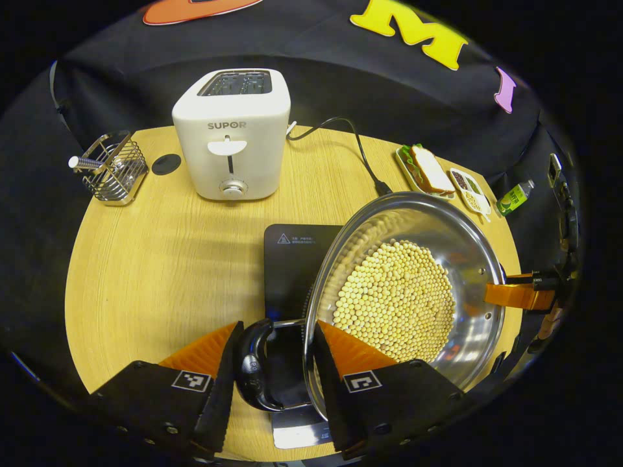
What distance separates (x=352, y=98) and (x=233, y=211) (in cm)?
44.5

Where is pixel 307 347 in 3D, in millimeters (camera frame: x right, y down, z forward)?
(0, 84, 116)

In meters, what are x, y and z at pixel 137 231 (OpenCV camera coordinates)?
(-0.244, -0.005, 0.217)

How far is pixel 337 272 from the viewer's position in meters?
0.188

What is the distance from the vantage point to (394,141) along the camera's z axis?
58.1 centimetres

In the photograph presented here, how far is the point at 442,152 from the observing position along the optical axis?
0.655 m

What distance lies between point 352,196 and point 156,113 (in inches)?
19.51

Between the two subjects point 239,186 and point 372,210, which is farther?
point 239,186

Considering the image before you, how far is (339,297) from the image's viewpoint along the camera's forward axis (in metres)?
0.195

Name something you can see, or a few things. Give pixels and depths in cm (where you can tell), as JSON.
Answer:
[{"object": "steel pot", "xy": [473, 336]}, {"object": "white toaster", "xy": [232, 133], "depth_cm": 17.2}, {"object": "small wire basket", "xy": [113, 168]}, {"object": "black induction cooktop", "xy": [294, 260]}, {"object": "wooden counter", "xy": [161, 260], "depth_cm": 21.1}]

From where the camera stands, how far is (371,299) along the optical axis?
0.661ft

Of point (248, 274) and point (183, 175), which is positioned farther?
point (183, 175)

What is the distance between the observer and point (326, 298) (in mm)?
180

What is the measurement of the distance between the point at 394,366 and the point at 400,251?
18.6cm

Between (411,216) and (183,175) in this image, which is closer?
(411,216)

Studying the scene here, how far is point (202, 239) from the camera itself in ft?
0.780

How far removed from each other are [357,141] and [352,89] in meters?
0.170

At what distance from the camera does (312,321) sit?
0.123m
